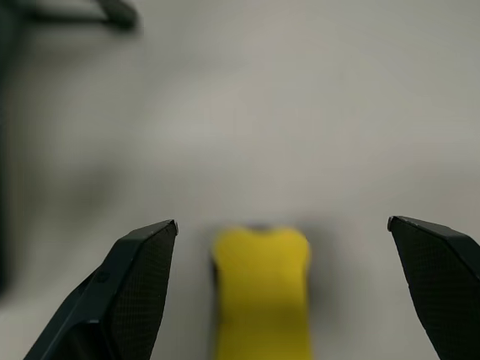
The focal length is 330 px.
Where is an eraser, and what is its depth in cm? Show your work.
Position in the image: (262, 307)
Opposite edges: (216, 315), (307, 315)
Size in the image = 307 − 216 = 91 px
Physical size ≈ 3.4 cm
Distance = focal length × physical size ÷ size in the image = 330 × 3.4 ÷ 91 = 12.3 cm
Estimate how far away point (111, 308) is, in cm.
6.1
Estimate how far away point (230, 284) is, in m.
0.127
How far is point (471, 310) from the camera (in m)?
0.067
